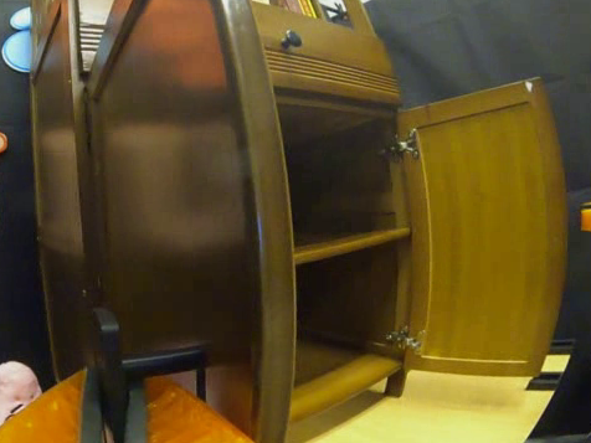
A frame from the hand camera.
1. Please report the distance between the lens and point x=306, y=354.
82.3 cm
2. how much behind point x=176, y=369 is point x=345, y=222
72.3 cm
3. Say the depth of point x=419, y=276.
70.5 cm
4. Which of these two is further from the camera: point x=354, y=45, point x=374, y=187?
point x=374, y=187
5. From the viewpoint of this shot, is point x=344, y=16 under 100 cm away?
no
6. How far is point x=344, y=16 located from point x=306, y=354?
160.9 cm
